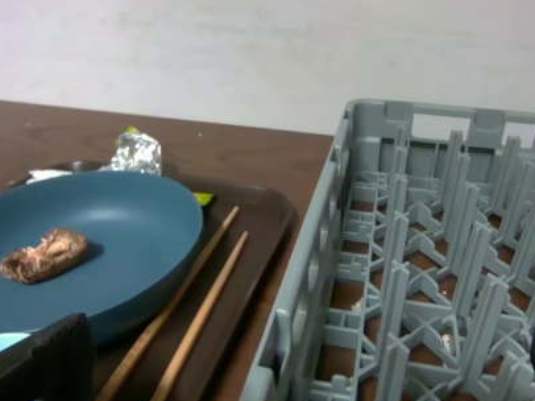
1. What is the separation between the fingertips and the silver foil? (Unit: meters)
approx. 0.435 m
